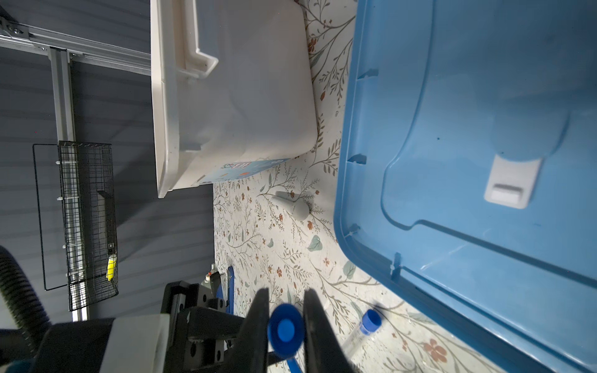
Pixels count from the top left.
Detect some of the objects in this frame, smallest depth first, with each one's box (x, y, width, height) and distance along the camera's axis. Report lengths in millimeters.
- blue plastic lid: [267, 303, 37, 56]; 79 mm
- blue plastic lid: [334, 0, 263, 373]; 139 mm
- white plastic bin: [151, 0, 166, 198]; 191 mm
- blue plastic lid: [362, 309, 20, 24]; 199 mm
- white plastic cylinder: [271, 196, 39, 25]; 281 mm
- yellow object: [106, 254, 11, 27]; 530 mm
- black wire basket: [58, 141, 60, 170]; 584 mm

